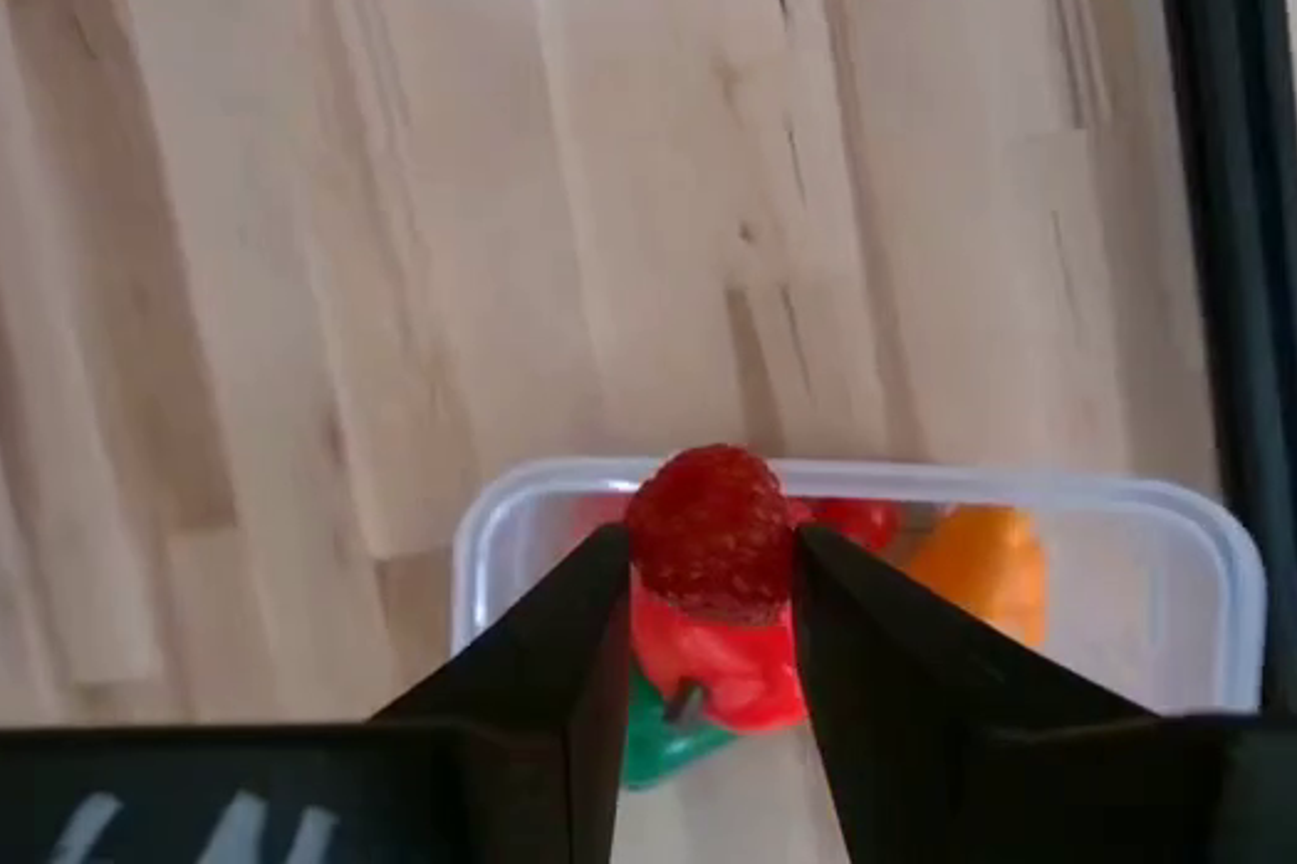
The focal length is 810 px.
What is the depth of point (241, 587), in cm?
28.3
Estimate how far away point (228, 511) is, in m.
0.280
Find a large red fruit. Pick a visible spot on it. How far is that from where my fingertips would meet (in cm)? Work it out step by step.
Where the fingertips would meet: at (723, 556), depth ~ 10.9 cm
Large red fruit: at (709, 521), depth ~ 10.6 cm
Ahead = object depth - fingertip depth = 10.6 - 10.9 = -0.3 cm
Right of the fingertips ~ -0.2 cm
Down from the fingertips ~ -0.5 cm
Straight-line distance = sqrt(ahead**2 + right**2 + down**2) = sqrt((-0.3)**2 + (-0.2)**2 + (-0.5)**2) = 0.6 cm
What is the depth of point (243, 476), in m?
0.278
